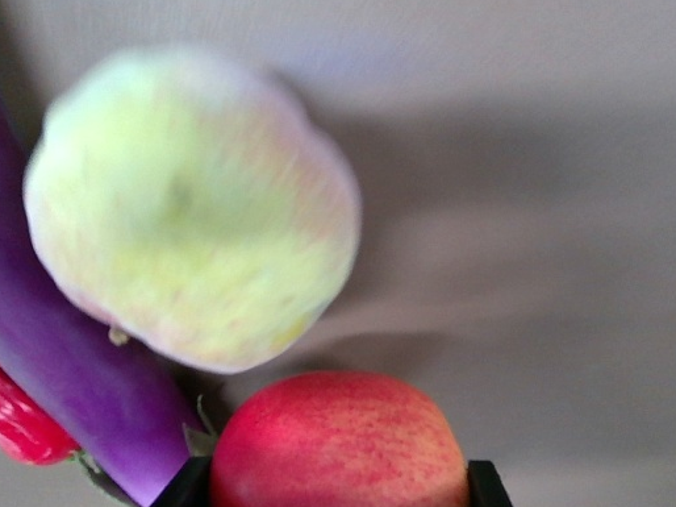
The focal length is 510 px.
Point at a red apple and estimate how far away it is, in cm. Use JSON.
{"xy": [341, 482], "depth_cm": 12.1}
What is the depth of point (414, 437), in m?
0.132
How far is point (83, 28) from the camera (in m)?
0.149
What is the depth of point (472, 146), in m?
0.164
